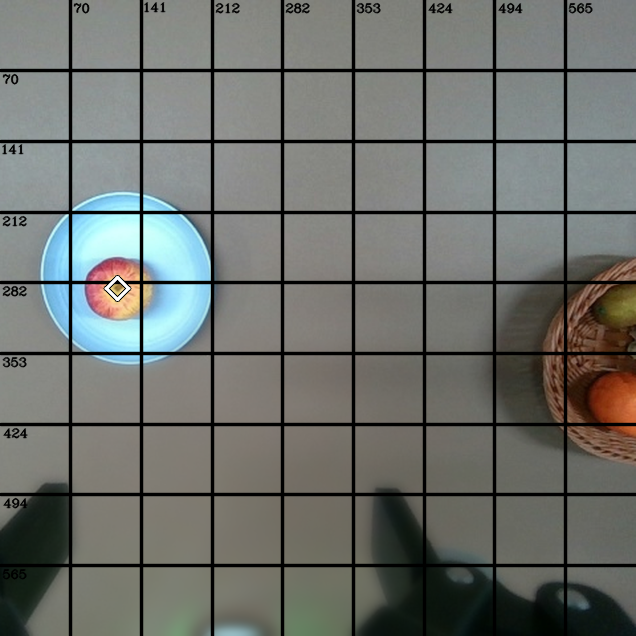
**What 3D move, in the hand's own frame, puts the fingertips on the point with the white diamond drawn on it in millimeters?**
Left: 138 mm; up: 66 mm; forward: 396 mm.

